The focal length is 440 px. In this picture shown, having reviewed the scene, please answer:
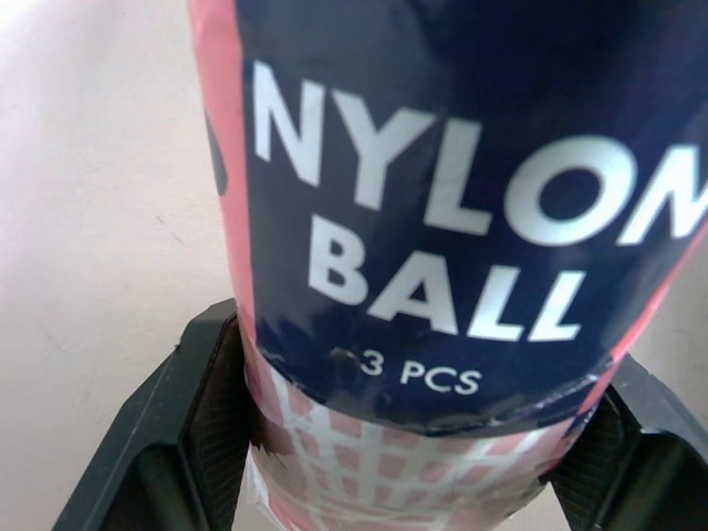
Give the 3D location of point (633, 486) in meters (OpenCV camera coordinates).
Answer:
(0.039, 0.032, 0.061)

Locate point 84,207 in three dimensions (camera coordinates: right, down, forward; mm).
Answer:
(-90, -18, 141)

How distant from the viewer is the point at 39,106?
15.3 cm

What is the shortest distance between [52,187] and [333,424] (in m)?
0.138

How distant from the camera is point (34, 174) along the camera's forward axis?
14.4 centimetres

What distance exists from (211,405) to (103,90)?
145 millimetres

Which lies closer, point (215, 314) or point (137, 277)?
point (215, 314)

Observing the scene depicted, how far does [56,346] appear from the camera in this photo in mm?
124

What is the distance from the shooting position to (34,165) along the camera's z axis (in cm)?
14.5

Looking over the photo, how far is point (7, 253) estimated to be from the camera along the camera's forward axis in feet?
0.437

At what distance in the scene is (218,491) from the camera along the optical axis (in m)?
0.066

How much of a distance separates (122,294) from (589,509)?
128 mm

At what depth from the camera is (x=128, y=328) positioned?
0.127m

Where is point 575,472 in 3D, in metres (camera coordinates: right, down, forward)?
(0.035, 0.034, 0.069)

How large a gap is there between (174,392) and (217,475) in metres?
0.015

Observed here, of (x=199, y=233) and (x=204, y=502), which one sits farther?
(x=199, y=233)

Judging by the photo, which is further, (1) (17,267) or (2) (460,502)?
(1) (17,267)

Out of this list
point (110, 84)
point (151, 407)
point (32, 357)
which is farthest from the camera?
point (110, 84)

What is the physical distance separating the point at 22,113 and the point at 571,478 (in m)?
0.196

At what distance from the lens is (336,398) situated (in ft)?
0.185

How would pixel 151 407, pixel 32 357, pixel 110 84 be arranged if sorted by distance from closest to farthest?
pixel 151 407 < pixel 32 357 < pixel 110 84

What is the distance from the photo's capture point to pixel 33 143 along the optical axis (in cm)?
14.8
